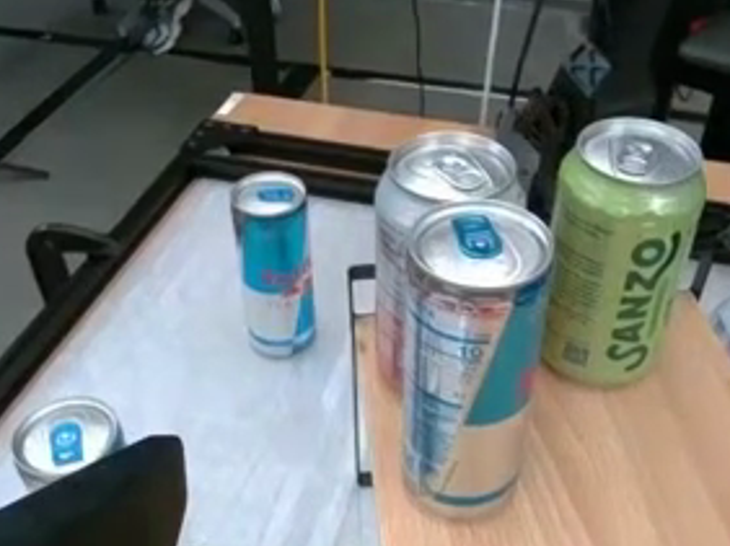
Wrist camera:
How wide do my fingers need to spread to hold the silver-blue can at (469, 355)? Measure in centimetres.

I'd estimate 5.0 centimetres.

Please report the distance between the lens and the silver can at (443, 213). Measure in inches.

Maybe 12.2 inches.

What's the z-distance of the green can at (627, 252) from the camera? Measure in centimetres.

That's 36.6 centimetres.

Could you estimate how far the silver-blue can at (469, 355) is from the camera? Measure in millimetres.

I'd say 305 millimetres.

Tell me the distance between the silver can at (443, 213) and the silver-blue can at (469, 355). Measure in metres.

Looks like 0.053 metres.

